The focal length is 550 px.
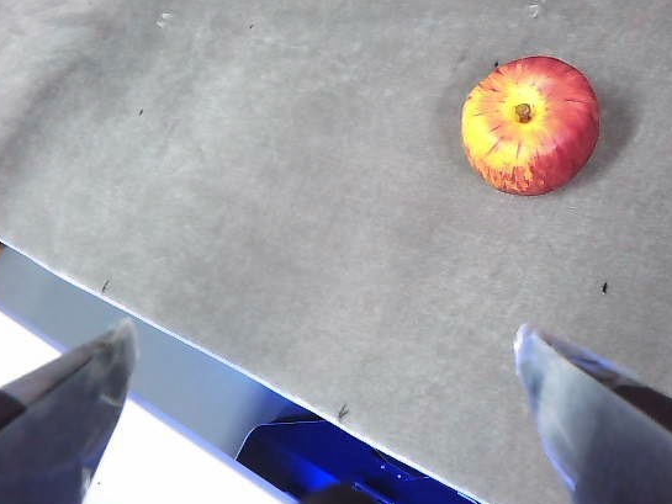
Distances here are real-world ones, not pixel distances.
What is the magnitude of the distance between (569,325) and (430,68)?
0.200 meters

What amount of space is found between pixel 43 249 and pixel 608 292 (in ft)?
1.403

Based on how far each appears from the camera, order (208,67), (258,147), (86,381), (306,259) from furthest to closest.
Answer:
(208,67) > (258,147) > (306,259) > (86,381)

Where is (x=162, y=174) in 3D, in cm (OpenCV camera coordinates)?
(-14.2, -6.3, 45.0)

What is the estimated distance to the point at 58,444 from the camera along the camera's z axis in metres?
0.099

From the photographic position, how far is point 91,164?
485 millimetres

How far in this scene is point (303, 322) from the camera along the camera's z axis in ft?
1.188

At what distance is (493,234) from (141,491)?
0.902ft

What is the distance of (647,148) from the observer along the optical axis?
1.048 ft

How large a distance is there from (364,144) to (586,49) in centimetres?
15.3

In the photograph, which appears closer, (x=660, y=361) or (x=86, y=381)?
(x=86, y=381)

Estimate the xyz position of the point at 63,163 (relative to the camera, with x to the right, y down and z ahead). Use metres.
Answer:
(-0.246, -0.080, 0.499)

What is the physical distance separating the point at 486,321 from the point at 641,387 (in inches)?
8.66

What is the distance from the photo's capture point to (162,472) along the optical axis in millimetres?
361

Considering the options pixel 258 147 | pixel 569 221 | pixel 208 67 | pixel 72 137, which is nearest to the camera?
pixel 569 221

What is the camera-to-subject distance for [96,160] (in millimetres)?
484

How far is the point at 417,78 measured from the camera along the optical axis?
39.3 cm

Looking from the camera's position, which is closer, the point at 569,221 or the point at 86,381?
the point at 86,381

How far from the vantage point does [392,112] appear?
391 mm

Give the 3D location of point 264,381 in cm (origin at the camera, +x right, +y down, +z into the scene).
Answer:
(-4.6, 8.3, 35.8)

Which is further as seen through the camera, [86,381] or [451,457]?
[451,457]

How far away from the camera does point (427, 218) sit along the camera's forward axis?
0.355 m

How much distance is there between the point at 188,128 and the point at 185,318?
16.3cm
